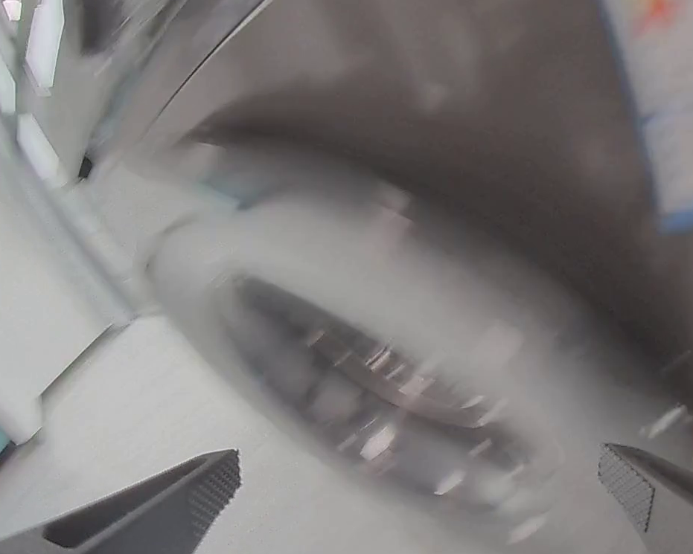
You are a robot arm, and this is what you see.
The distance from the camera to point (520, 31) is 84 mm.
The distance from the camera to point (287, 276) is 176 mm.
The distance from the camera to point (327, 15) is 113 mm.
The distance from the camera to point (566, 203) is 109 mm.
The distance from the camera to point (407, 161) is 136 mm.
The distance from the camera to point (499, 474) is 317 mm.
